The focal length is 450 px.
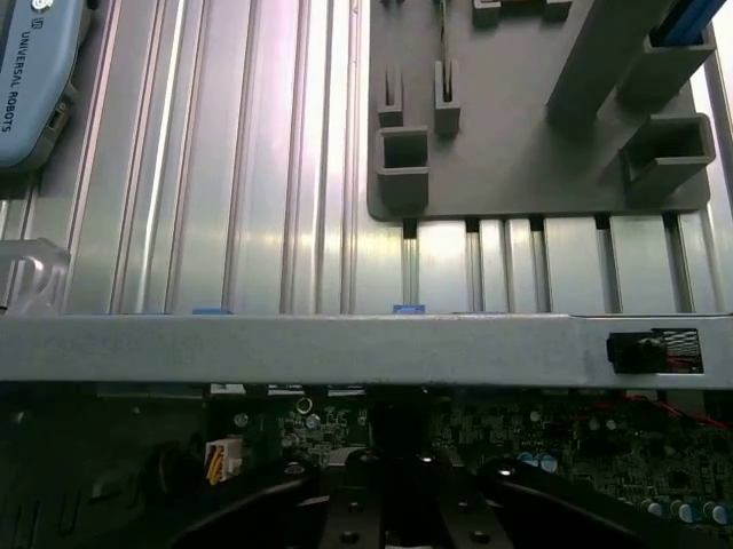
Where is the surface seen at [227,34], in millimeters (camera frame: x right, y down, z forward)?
(-107, -190, 346)

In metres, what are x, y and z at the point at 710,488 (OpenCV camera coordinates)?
(0.170, 0.103, 0.220)

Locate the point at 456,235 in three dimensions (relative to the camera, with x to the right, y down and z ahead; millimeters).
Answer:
(58, -29, 288)

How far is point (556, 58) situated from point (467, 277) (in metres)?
0.165

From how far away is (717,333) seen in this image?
0.099m

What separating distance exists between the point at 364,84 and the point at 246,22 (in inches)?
4.44

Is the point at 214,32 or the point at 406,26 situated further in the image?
the point at 214,32

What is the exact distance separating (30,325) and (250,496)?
7.8 centimetres

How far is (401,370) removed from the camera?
0.104 m

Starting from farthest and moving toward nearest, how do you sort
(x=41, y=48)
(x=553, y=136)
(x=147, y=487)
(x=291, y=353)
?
1. (x=41, y=48)
2. (x=553, y=136)
3. (x=147, y=487)
4. (x=291, y=353)

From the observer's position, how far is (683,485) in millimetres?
221

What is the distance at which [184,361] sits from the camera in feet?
0.363

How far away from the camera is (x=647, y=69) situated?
264 millimetres

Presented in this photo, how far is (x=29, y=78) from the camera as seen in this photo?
0.315 m

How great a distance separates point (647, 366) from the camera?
98 millimetres

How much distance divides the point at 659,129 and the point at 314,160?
20.9 centimetres

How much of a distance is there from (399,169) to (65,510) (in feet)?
0.698

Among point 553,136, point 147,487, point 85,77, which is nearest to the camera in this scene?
point 147,487

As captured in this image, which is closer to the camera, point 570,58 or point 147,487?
point 147,487

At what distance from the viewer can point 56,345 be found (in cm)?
11.6

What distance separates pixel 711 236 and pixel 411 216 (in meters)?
0.182

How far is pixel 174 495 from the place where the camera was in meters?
0.192

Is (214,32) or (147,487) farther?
(214,32)
